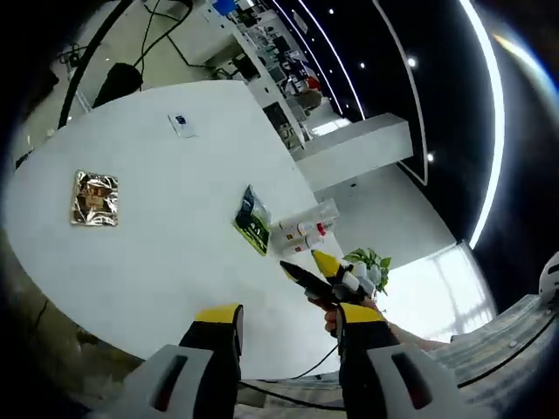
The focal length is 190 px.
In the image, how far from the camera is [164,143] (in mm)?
236

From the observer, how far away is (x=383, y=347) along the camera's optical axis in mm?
57

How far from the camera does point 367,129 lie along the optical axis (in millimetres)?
2439

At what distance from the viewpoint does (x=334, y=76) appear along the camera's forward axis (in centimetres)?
412.4

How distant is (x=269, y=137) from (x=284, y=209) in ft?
1.36

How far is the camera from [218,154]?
0.39 meters

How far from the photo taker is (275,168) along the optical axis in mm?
739

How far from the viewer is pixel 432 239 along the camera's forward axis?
85.30 inches

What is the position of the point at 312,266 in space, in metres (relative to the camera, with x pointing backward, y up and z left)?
(-0.721, -0.183, -0.098)

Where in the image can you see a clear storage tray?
(311, 224)

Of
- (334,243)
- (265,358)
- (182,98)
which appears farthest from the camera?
(334,243)

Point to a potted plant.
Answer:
[369,262]

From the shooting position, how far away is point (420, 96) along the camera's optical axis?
163.7 cm

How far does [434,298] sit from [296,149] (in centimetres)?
295.4

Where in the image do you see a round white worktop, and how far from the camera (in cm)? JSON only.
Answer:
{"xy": [175, 228], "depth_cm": 22.1}

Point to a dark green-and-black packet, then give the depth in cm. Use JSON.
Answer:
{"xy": [254, 221], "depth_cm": 42.7}

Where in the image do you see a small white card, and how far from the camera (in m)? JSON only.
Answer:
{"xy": [182, 126], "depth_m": 0.289}

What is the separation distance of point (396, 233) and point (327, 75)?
4.94 m

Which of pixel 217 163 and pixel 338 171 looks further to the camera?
pixel 338 171

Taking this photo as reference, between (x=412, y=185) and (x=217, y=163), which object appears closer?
(x=217, y=163)

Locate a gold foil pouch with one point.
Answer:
(94, 198)

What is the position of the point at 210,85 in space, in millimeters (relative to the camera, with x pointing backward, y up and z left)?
(-441, 439, 250)

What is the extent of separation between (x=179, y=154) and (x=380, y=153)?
2991 mm
